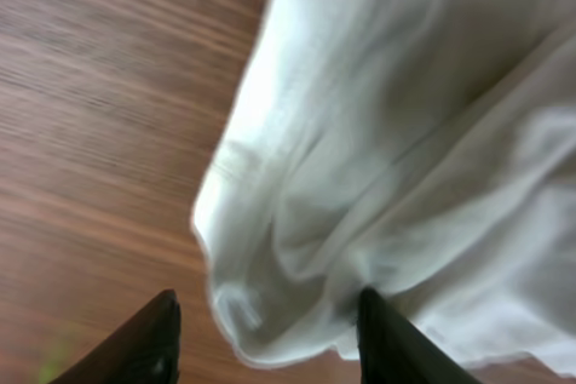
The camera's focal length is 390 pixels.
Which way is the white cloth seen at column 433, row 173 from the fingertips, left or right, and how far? I'd say 43 millimetres to the right.
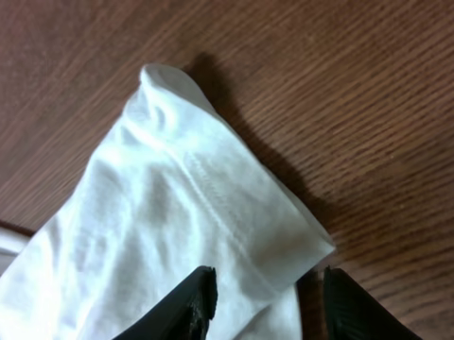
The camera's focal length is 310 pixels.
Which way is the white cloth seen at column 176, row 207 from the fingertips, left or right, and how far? I'd say 40 millimetres to the left.
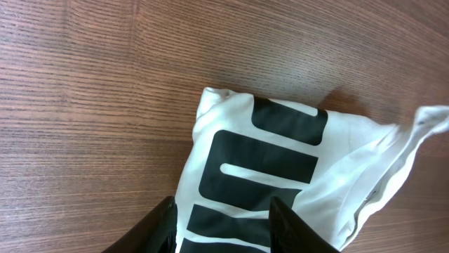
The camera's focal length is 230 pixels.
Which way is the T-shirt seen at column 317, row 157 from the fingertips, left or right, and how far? I'd say 73 millimetres to the right.
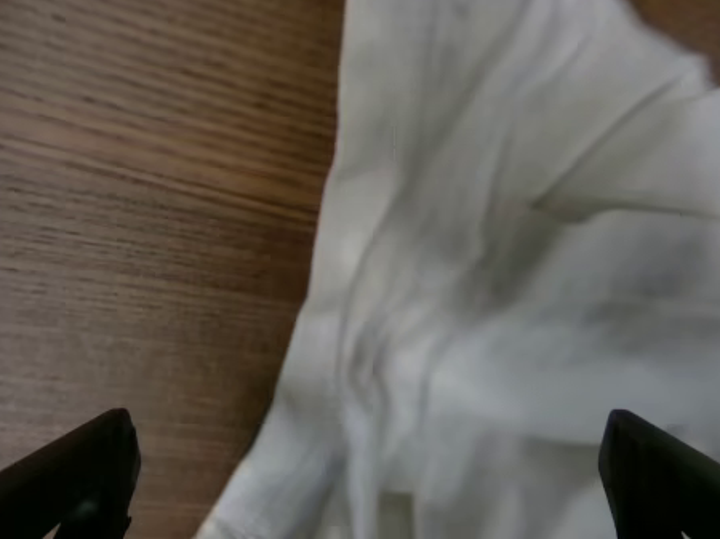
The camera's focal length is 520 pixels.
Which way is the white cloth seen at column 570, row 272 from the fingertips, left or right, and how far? I'd say 55 millimetres to the right.
